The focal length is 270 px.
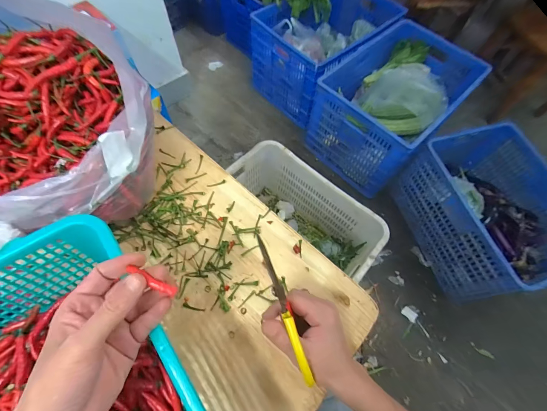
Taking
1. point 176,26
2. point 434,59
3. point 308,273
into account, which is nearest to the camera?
point 308,273

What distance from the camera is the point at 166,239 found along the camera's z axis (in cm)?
43.3

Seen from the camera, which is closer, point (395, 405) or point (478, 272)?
point (395, 405)

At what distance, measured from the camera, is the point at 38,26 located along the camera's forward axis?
0.429m

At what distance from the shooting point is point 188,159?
0.498 m

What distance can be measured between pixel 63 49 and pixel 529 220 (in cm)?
156.3

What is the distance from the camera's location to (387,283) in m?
1.186

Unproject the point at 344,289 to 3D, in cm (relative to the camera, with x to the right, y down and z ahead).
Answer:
(10.6, 12.6, 41.0)

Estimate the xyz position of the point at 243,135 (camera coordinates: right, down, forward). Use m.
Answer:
(-0.164, -0.378, 1.474)

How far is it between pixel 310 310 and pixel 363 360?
87.9cm

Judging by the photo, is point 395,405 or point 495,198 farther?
point 495,198

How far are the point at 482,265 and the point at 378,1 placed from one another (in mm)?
1372

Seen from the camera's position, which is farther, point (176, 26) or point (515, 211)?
point (176, 26)

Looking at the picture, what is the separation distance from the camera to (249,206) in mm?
464

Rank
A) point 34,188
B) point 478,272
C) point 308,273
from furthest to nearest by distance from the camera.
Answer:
1. point 478,272
2. point 308,273
3. point 34,188

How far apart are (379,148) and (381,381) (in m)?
0.886

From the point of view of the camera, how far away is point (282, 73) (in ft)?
4.525

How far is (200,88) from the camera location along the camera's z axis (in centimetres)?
161.2

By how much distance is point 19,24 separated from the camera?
41.6 cm

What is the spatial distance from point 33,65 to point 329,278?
1.772ft

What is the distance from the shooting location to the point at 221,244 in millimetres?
431

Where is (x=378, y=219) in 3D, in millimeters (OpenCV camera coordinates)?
(369, 49, 960)

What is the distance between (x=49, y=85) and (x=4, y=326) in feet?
1.103
